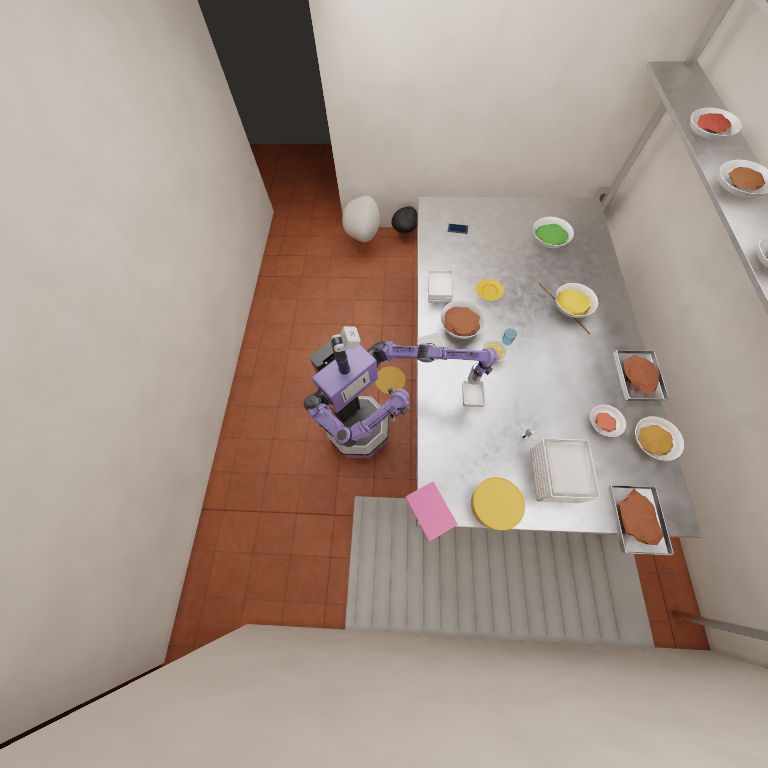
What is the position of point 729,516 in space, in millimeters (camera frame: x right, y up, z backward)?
(2213, -849, -2284)

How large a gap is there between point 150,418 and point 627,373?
3.010 meters

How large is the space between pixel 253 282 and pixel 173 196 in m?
1.354

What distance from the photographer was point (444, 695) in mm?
1445

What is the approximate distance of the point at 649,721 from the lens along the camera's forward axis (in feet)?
4.258

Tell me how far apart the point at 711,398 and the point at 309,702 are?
295.7 centimetres

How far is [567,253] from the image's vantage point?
8.892 ft

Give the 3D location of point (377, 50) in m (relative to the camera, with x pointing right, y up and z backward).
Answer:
(-0.049, 2.489, -2.662)

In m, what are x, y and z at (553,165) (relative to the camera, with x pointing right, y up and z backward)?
(1.611, 2.076, -3.390)

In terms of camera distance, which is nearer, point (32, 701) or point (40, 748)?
point (40, 748)

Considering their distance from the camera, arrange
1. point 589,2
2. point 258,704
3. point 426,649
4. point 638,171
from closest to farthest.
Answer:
point 258,704 → point 426,649 → point 589,2 → point 638,171

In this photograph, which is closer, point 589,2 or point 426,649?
point 426,649

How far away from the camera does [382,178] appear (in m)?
3.582

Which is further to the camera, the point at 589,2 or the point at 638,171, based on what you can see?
the point at 638,171

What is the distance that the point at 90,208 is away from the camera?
1.785 metres

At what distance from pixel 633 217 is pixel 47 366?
14.584 ft

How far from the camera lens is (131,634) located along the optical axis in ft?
7.026

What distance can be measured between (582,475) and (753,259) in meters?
1.353

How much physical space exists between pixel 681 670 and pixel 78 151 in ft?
13.356

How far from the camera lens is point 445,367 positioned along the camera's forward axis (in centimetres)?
233.5

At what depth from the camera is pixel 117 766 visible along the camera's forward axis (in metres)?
0.905

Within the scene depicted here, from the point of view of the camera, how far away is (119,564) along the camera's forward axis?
80.08 inches

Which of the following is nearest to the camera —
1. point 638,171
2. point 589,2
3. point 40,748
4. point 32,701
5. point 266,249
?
point 40,748
